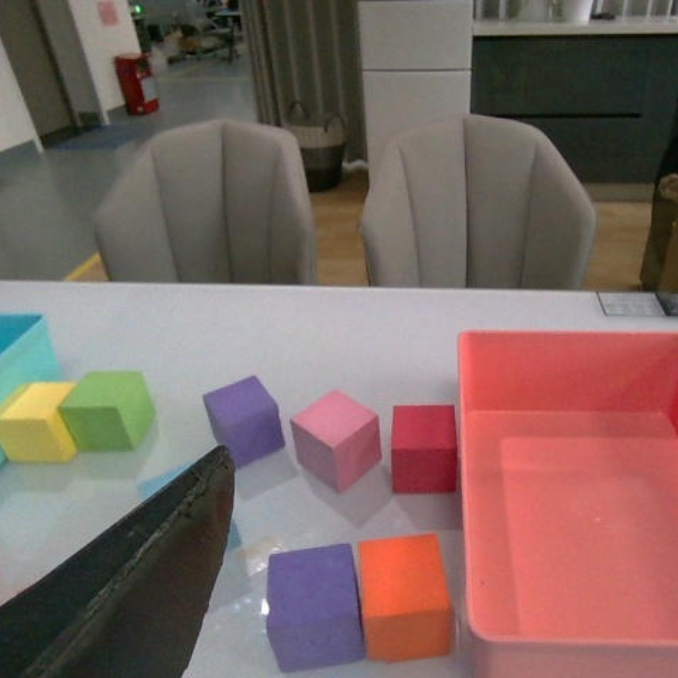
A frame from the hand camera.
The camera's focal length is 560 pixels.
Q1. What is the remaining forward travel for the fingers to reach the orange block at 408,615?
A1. 16.2 centimeters or so.

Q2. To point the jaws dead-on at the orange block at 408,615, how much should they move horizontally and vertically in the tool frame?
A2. The gripper should go 1.6 centimeters left and 27.9 centimeters down.

